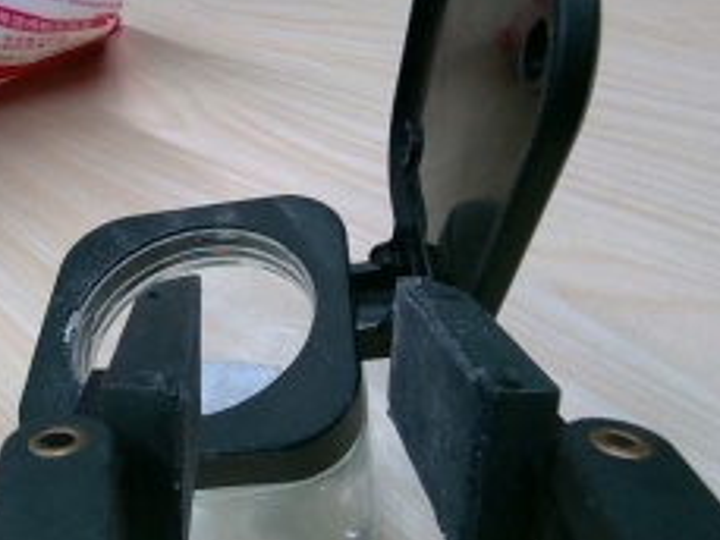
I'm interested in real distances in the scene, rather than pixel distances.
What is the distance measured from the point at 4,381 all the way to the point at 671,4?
1.205 ft

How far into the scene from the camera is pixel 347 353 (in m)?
0.14

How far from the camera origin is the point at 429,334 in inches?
3.51

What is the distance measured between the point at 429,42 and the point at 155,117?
247 mm

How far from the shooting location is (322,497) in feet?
0.66

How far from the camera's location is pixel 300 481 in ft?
0.46

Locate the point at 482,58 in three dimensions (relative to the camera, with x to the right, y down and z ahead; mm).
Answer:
(18, -33, 112)

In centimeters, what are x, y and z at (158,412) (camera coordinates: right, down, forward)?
(-2.2, 1.5, 7.0)

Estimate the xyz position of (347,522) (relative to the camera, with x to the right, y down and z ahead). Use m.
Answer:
(-0.004, 0.072, 0.194)

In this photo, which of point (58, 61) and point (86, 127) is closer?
point (86, 127)

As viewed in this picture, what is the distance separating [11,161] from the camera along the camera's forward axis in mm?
344

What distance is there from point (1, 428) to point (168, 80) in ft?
0.75

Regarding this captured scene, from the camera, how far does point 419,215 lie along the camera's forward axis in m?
0.15

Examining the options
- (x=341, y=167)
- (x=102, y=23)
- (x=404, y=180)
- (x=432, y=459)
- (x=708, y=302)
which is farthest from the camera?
(x=102, y=23)

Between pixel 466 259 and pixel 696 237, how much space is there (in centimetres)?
20.3

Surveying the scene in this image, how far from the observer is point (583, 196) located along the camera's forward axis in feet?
0.94

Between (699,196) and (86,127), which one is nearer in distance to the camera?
(699,196)

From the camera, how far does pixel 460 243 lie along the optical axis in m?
0.10

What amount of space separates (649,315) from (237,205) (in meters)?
0.15

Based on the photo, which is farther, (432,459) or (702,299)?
(702,299)

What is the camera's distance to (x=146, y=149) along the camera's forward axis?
1.108 ft

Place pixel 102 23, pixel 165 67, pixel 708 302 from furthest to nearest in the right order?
1. pixel 165 67
2. pixel 102 23
3. pixel 708 302

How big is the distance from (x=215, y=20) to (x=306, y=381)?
349 mm
